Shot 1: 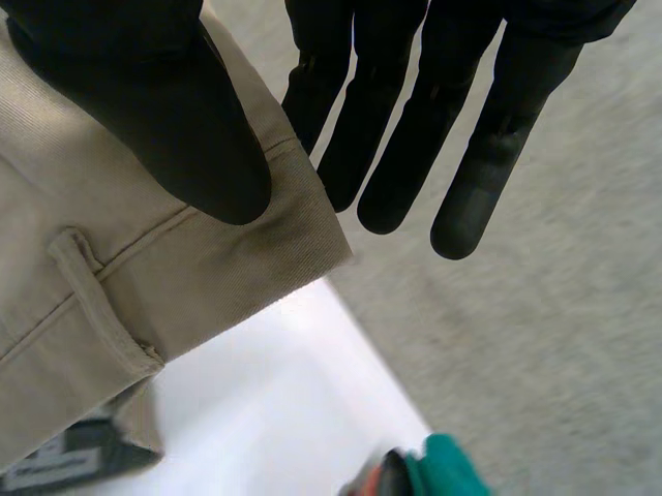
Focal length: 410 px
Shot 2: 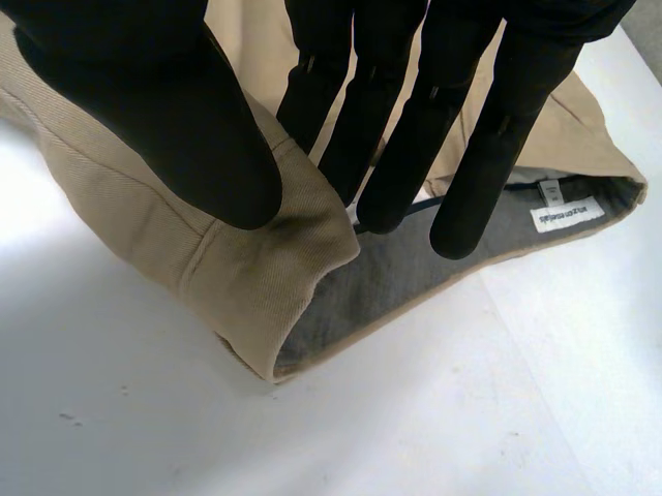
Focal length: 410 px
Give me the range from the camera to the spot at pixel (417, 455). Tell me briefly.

Roughly 179 mm.

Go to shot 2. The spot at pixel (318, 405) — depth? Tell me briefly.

Somewhere near 166 mm.

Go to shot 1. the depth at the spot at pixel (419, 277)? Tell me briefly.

711 mm.

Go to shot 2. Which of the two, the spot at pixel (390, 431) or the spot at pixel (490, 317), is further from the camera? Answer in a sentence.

The spot at pixel (490, 317) is deeper.

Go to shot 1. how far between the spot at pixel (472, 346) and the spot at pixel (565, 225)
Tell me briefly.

Roughly 247 mm.

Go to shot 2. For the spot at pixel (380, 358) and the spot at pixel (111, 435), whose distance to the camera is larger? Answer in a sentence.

The spot at pixel (380, 358) is further away.

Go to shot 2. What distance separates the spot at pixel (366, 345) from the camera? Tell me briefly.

185 mm from the camera.

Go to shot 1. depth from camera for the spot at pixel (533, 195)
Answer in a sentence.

The spot at pixel (533, 195) sits about 618 mm away.

